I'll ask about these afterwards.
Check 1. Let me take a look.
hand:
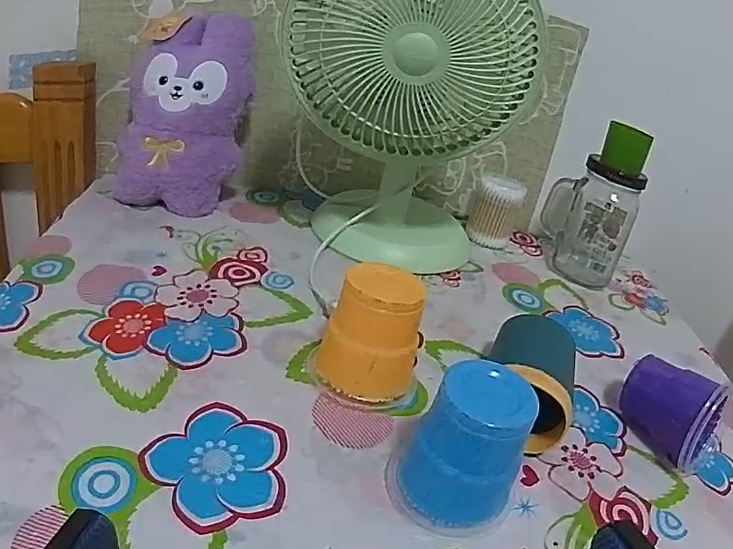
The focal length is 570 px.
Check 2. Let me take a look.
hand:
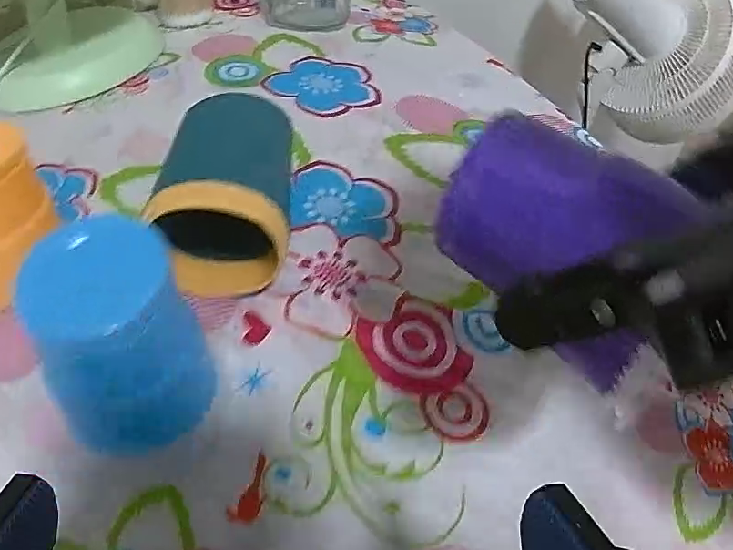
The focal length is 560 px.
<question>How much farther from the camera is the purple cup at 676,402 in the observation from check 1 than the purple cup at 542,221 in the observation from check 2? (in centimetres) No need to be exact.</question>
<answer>23 centimetres</answer>
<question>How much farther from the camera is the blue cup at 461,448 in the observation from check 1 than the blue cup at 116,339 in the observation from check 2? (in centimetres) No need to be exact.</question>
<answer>11 centimetres</answer>
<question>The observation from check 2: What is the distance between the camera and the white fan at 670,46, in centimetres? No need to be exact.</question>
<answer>approximately 54 centimetres</answer>
